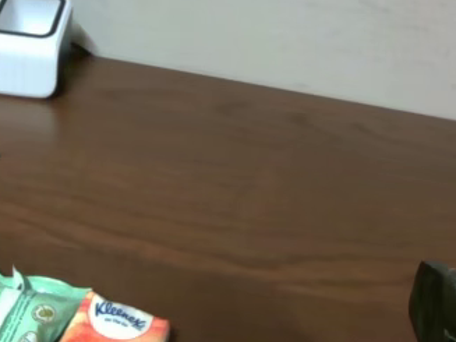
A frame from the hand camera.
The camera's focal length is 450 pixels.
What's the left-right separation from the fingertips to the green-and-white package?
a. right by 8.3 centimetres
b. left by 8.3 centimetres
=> b.
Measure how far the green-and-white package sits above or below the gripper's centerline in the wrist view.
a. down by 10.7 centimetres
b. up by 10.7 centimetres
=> a.
